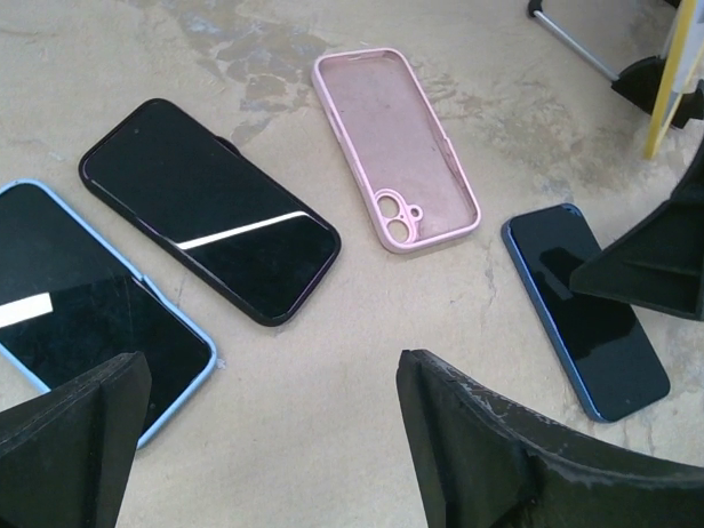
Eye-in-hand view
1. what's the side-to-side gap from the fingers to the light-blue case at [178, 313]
Around 0.058 m to the left.
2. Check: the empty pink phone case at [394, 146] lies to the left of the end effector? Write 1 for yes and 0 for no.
0
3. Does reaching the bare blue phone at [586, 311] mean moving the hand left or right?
Confirmed: right.
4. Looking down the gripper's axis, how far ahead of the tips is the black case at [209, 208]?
Approx. 0.142 m.
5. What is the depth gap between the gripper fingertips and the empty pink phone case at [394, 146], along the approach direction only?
0.214 m ahead.
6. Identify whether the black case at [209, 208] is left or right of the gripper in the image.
Left, I think.
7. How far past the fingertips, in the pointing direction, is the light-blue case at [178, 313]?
0.082 m along the approach axis.
